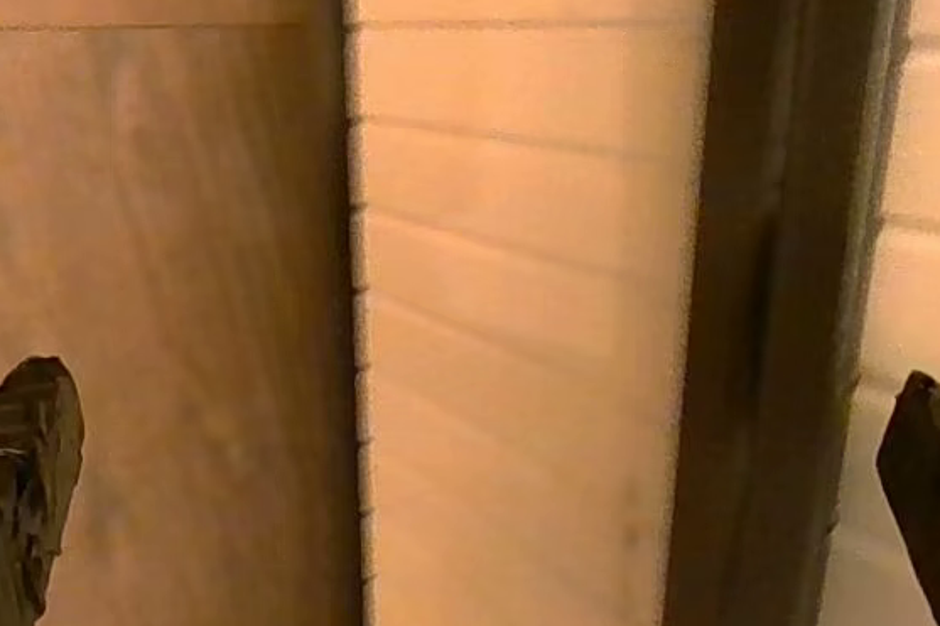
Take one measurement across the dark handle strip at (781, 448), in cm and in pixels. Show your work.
Actual size: about 2.5 cm
Edge pixels: (675, 434), (841, 457)
Size in pixels = sqrt((841 - 675)^2 + (457 - 434)^2) = 168 px
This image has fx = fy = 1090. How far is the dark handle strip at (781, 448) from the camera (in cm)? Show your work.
Depth = focal length * actual size / size in pixels = 1090 * 2.5 / 168 = 16.2 cm
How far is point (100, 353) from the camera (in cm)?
38.2
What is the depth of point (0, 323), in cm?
36.2
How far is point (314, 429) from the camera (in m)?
0.432
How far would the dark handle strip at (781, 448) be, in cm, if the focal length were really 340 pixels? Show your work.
Depth = focal length * actual size / size in pixels = 340 * 2.5 / 168 = 5.1 cm
